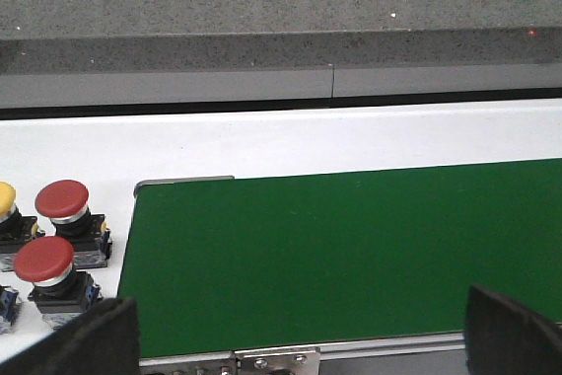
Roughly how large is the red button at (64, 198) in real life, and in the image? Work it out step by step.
Real size ≈ 3.7 cm
Edges: (35, 198), (87, 198)
Size in pixels = 87 − 35 = 52 px
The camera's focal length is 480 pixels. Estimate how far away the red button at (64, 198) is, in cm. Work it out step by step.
Depth = focal length × real size / size in pixels = 480 × 3.7 / 52 = 34.2 cm
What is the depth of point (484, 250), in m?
0.340
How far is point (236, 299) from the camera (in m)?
0.313
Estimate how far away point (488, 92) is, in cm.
58.4
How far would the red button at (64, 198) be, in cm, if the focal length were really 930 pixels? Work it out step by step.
Depth = focal length × real size / size in pixels = 930 × 3.7 / 52 = 66.2 cm
